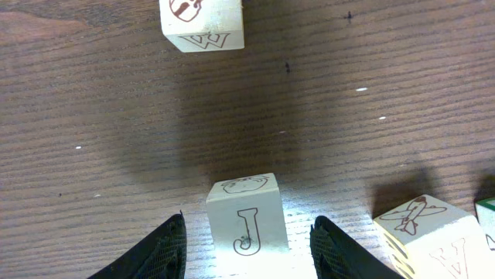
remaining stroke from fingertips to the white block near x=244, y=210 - 0.6 cm
